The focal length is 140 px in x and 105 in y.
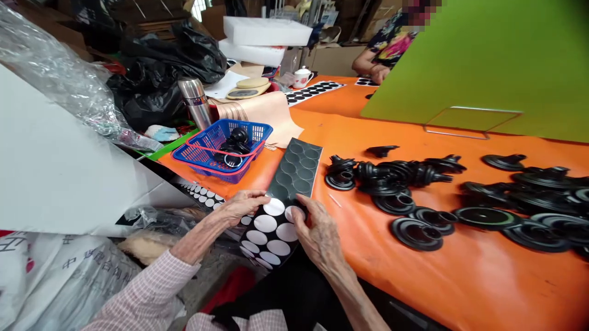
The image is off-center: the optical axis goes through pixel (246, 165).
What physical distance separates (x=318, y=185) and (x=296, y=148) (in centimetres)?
13.9

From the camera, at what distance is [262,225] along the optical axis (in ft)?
0.93

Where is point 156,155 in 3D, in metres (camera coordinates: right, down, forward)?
(-0.271, -0.041, 0.435)

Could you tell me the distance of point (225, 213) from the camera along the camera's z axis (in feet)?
0.75

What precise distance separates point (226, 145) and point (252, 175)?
15.6cm

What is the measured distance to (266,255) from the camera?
0.30 metres

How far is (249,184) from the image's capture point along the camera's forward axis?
35.7 cm

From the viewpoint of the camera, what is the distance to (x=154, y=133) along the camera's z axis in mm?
444

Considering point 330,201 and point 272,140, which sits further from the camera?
point 272,140

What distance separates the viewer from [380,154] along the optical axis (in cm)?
38.6

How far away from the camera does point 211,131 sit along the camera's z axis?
0.41 m

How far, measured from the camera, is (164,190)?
2.286ft

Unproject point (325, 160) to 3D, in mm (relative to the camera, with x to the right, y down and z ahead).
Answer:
(225, -17, 403)

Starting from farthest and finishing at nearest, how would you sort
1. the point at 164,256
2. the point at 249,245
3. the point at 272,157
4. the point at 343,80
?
1. the point at 343,80
2. the point at 272,157
3. the point at 249,245
4. the point at 164,256

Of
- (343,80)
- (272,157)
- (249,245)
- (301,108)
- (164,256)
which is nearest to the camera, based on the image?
(164,256)

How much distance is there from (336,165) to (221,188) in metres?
0.29

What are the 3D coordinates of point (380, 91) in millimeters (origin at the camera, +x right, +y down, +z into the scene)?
(386, -278, 409)

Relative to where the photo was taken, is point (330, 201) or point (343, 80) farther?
point (343, 80)

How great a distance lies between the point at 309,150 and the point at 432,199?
28.3 centimetres

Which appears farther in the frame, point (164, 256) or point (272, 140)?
point (272, 140)

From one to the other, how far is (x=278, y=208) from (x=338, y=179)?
0.554 feet

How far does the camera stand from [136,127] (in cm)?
45.2

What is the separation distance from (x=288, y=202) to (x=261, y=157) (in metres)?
0.18
